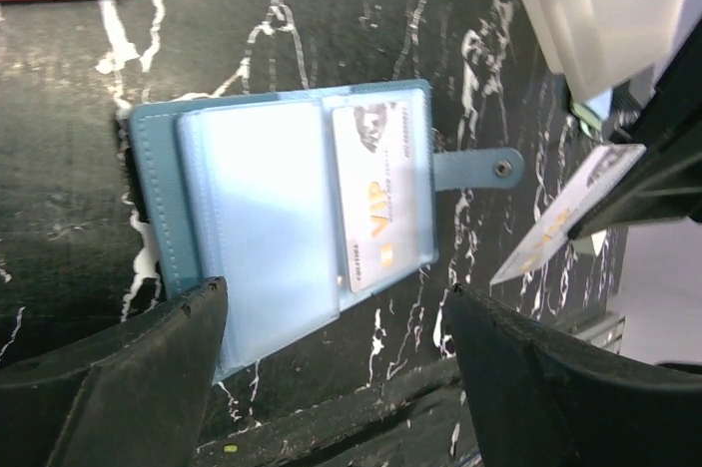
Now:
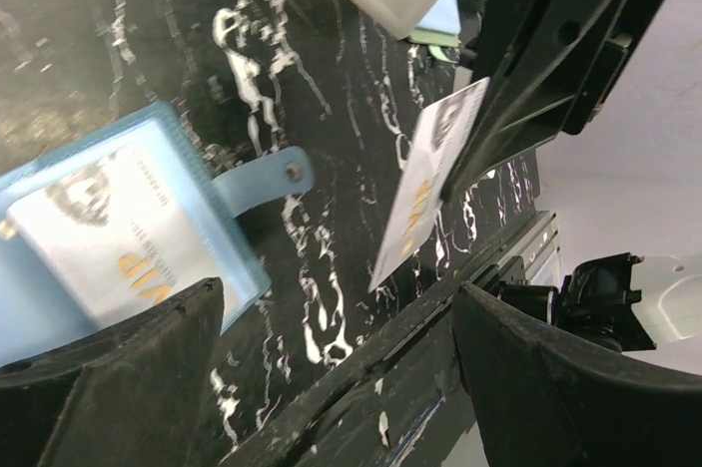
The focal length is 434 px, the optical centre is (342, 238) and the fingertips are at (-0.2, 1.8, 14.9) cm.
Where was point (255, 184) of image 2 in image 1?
[461, 169]
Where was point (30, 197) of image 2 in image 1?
[345, 109]
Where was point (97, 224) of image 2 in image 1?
[370, 148]
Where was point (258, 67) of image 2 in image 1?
[478, 84]
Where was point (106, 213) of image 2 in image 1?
[376, 144]
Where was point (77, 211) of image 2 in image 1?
[364, 132]
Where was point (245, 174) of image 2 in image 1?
[456, 159]
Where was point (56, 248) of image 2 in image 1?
[343, 154]
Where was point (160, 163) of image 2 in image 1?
[414, 124]
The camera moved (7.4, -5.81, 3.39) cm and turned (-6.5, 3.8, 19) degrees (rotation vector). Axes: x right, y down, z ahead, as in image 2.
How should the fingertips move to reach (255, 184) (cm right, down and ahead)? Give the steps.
In image 1: (461, 169)
Lens distortion: small
With the camera's turn undone = (461, 169) rotated by (6.5, -3.8, -19) degrees = (397, 88)
Disparity in x = 397 - 255 = 142 px
Pixels from centre = 397 - 342 = 55 px
Depth = (focal length × move right - pixels from centre × move ahead) / disparity = (434 × 7.4 - 55 × 3.39) / 142 = (3211.6 - 186.45) / 142 = 3025.15 / 142 = 21.3 cm
Right of the camera = (x - centre x) × depth / focal length = (255 - 342) × 21.3 / 434 = -4.3 cm
Down from the camera = (y - centre y) × depth / focal length = (184 - 238) × 21.3 / 434 = -2.7 cm
Offset = (right, down, depth) - fingertips = (-4.3, -2.7, 21.3) - (-0.2, 1.8, 14.9) = (-4.1, -4.5, 6.4) cm
Between the fingers? no
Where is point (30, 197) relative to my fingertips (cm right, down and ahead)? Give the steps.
In image 1: (345, 109)
Lens distortion: small
With the camera's turn undone = (345, 109) rotated by (6.5, -3.8, -19) degrees = (264, 65)
Disparity in x = 264 - 30 = 234 px
Pixels from centre = 264 - 342 = -78 px
Depth = (focal length × move right - pixels from centre × move ahead) / disparity = (434 × 7.4 - (-78) × 3.39) / 234 = (3211.6 - (-264.42)) / 234 = 3476.02 / 234 = 14.9 cm
Right of the camera ≈ -10.9 cm
Down from the camera ≈ -1.4 cm
Offset = (right, down, depth) - fingertips = (-10.9, -1.4, 14.9) - (-0.2, 1.8, 14.9) = (-10.7, -3.2, 0.0) cm
Between the fingers? no
